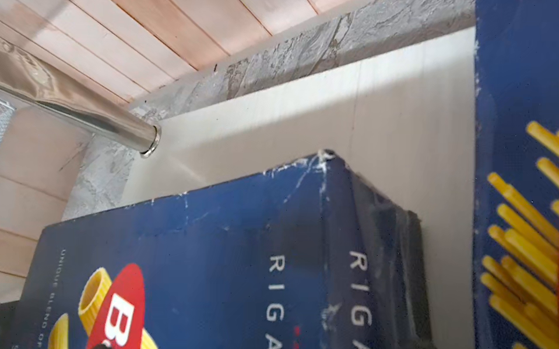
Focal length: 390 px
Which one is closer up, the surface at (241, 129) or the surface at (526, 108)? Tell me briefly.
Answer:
Should be the surface at (526, 108).
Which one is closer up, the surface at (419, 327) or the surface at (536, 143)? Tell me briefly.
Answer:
Should be the surface at (536, 143).
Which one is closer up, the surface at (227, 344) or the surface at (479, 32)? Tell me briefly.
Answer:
Should be the surface at (227, 344).
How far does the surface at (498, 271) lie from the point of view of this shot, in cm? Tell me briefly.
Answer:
Somewhere near 11.0 cm.
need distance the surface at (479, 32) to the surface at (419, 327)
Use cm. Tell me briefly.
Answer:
Roughly 9.9 cm.
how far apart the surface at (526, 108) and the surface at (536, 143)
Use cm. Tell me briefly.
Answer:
1.2 cm
